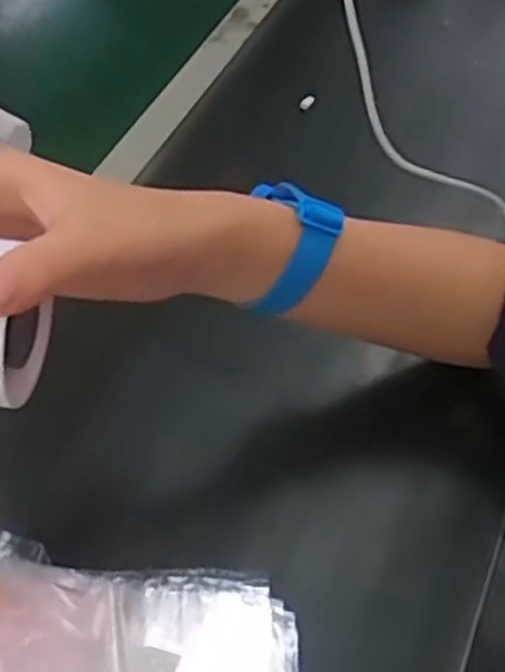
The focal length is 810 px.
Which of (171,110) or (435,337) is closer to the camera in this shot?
(435,337)

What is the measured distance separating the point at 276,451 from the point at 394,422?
73 millimetres

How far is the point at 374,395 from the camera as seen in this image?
495 millimetres

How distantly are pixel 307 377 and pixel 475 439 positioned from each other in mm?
104

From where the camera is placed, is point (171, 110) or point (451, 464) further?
point (171, 110)

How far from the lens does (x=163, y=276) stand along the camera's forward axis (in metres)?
0.323

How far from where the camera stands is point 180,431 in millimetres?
488

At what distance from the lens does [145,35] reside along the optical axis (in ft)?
2.801

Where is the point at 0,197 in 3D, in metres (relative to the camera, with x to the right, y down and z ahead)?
(-0.093, -0.051, 0.294)

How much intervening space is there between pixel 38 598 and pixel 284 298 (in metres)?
0.195

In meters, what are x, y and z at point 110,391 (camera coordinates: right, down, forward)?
(-0.084, 0.033, 0.477)

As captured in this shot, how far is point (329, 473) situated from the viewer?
495 mm

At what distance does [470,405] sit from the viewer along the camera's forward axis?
1.558 ft

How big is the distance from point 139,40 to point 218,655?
2.216 feet

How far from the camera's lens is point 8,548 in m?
0.414

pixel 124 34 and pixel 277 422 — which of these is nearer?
pixel 277 422

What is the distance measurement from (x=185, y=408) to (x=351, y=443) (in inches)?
4.02

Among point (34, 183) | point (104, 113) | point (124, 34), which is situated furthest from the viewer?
point (104, 113)

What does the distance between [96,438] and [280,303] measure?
0.167 meters

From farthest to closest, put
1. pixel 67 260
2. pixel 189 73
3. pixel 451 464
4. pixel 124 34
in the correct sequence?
1. pixel 124 34
2. pixel 189 73
3. pixel 451 464
4. pixel 67 260

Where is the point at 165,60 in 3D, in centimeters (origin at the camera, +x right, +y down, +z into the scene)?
(-9.6, -30.4, 88.2)

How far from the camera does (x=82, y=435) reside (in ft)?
1.570

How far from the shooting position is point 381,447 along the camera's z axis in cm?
48.9
